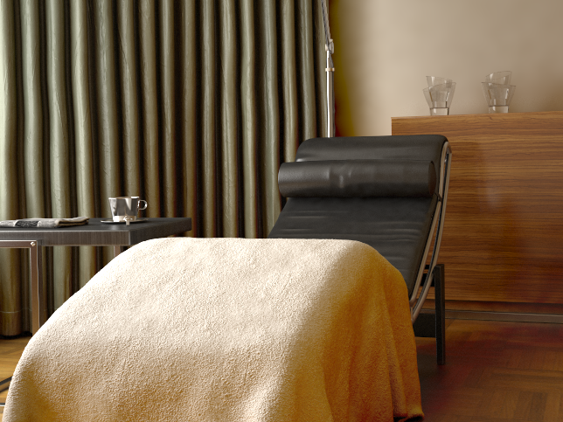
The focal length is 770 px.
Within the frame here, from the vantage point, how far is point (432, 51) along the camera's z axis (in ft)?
12.3

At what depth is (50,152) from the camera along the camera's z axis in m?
3.28

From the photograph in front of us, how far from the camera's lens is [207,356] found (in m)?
1.46

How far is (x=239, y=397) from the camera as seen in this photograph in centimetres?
140

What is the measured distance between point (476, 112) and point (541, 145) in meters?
0.58

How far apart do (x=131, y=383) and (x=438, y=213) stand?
4.86 ft

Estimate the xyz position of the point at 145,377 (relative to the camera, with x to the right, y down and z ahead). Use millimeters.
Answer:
(-253, 310, 1481)

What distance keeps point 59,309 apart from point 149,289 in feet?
0.63

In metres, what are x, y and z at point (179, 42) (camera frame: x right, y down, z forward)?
(-0.46, -0.77, 3.53)

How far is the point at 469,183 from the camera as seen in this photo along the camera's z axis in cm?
330

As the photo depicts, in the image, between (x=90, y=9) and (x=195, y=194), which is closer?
(x=90, y=9)

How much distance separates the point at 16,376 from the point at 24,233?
2.56 ft

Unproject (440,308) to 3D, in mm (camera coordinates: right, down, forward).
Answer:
(539, 332, 2598)

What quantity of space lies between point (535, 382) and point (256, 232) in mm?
1623

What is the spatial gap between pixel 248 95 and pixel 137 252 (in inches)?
72.9

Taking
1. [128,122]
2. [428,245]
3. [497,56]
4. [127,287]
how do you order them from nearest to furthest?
[127,287] < [428,245] < [128,122] < [497,56]

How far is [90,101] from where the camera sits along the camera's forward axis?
3.36 m

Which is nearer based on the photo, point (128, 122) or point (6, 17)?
point (6, 17)

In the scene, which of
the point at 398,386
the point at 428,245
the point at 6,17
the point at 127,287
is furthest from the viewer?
the point at 6,17

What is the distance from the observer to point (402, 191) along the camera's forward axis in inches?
104

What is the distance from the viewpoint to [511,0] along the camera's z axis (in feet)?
11.8

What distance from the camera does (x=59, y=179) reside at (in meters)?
3.26

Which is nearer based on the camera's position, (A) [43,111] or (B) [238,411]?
(B) [238,411]
